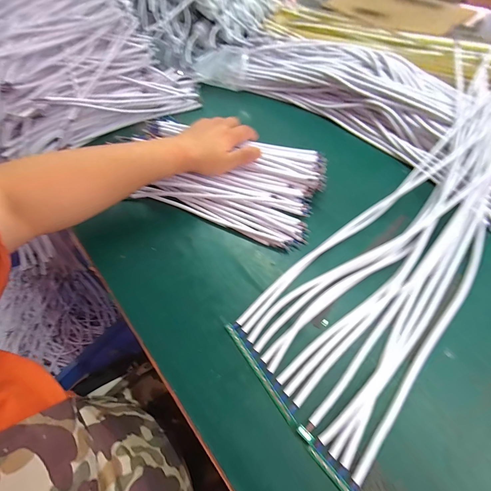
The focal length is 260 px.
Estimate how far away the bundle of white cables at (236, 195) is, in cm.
41.8
